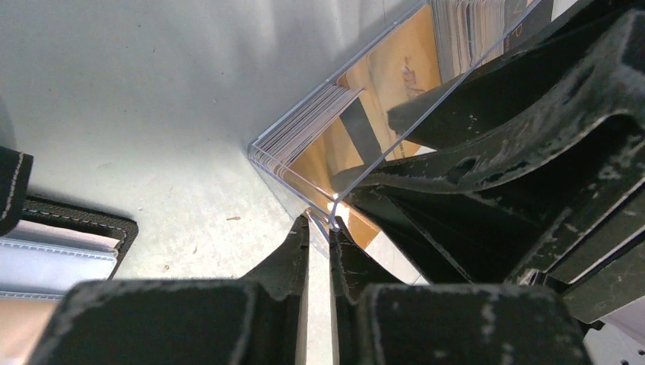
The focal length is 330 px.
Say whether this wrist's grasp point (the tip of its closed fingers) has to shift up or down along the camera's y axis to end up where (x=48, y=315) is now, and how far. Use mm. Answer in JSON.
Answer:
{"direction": "down", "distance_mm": 27}

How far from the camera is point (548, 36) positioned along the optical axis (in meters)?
0.11

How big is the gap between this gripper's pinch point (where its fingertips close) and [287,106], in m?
0.06

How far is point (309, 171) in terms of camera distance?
139 mm

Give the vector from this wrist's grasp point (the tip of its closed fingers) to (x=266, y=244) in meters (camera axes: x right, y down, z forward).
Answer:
(-0.031, 0.015, 0.033)

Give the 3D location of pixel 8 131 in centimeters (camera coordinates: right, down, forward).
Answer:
(-9.4, -1.5, 9.6)

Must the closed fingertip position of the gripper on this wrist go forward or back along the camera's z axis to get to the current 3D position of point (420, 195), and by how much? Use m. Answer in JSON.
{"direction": "back", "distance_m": 0.034}

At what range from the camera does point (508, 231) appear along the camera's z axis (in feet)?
0.32

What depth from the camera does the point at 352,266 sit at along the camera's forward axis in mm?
88

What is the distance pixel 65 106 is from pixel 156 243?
6.4 centimetres

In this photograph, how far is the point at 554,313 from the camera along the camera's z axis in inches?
1.28

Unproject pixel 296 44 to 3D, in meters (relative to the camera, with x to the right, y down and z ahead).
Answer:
(-0.013, -0.062, 0.146)

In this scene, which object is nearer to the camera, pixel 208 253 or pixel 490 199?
pixel 490 199

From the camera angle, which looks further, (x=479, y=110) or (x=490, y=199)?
(x=479, y=110)

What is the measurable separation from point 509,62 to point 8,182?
0.16m

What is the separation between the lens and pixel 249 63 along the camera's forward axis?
0.14 m

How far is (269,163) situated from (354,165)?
0.120 feet

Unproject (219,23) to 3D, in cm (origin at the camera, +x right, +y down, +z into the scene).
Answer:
(-4.0, -6.0, 12.2)

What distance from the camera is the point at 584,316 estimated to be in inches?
3.82

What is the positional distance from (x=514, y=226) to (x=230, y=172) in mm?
114

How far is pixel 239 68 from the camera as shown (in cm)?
13.4

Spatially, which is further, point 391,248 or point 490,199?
point 391,248

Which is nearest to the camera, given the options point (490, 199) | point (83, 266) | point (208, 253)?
point (490, 199)

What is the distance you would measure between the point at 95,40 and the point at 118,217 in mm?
63

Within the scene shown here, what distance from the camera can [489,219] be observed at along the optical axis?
0.10m

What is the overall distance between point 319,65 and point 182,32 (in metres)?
0.06

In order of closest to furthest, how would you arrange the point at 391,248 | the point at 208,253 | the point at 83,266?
the point at 83,266
the point at 208,253
the point at 391,248
